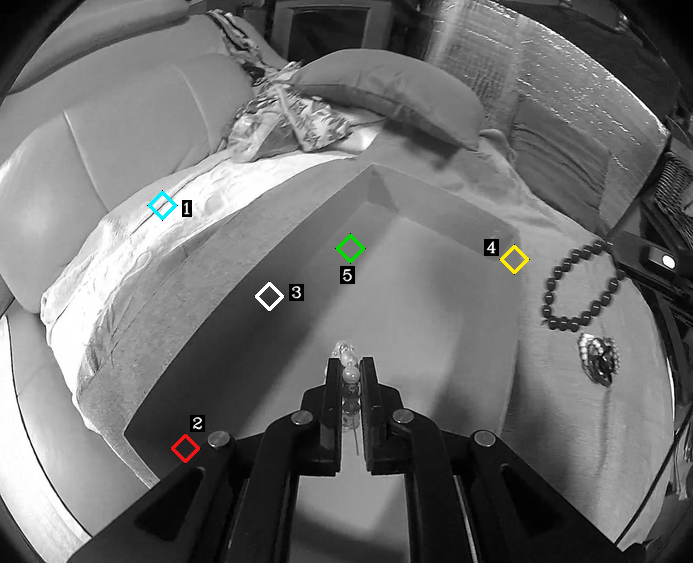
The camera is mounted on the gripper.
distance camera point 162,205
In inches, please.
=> 12.7
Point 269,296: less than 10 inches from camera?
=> yes
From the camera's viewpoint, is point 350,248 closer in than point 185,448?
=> no
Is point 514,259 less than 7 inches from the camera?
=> no
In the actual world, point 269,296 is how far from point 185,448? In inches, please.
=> 5.7
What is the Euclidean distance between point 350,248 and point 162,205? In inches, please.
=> 12.0
